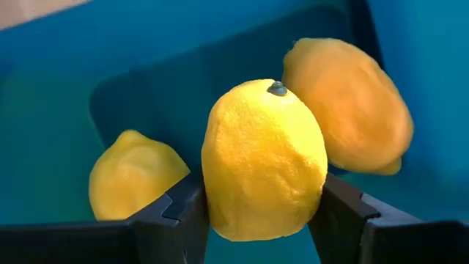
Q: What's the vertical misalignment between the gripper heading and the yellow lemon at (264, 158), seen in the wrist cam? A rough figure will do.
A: Up 21 millimetres
